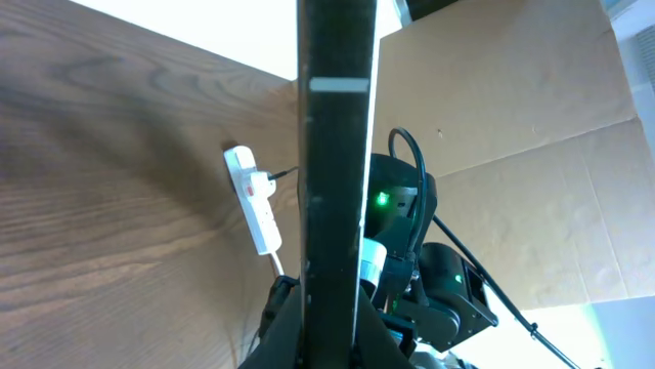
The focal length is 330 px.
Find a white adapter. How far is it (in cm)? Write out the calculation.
Position in the image: (253, 186)
Edges: (240, 146), (277, 248)
Span in pixels = √((277 − 240)² + (248 − 146)²) = 109 px
Actual span ≈ 20.4 cm
Depth = focal length × actual span / span in pixels = 330 × 20.4 / 109 = 61.8 cm
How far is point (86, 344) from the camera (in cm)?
32.2
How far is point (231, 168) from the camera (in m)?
0.604
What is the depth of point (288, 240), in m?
0.728
